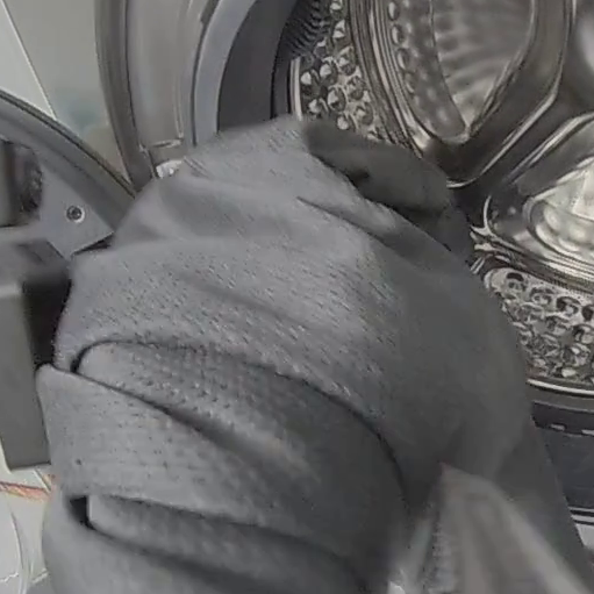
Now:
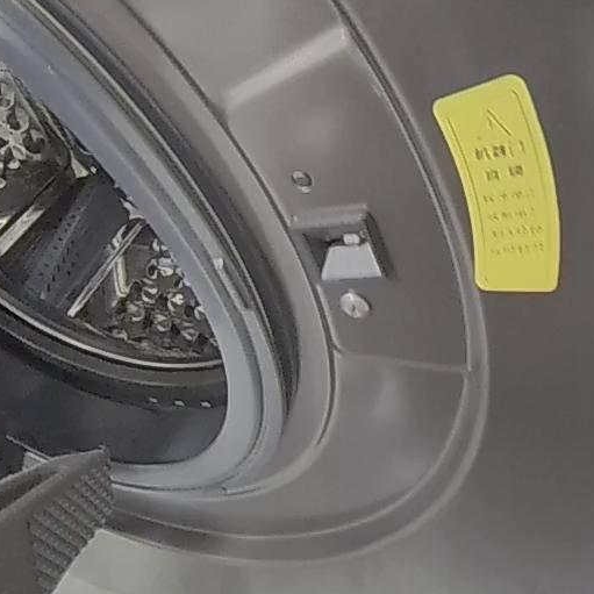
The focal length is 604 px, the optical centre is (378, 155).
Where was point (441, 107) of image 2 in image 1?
out of view
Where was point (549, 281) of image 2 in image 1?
out of view
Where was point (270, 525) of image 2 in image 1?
out of view
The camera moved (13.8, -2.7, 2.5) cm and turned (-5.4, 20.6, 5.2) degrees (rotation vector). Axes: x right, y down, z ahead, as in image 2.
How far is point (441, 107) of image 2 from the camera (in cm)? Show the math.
Same point in image 1: out of view, so can't triangulate
Depth by eye ≈ 12.0 cm
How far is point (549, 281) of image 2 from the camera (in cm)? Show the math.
Same point in image 1: out of view, so can't triangulate
Depth by eye ≈ 13.8 cm
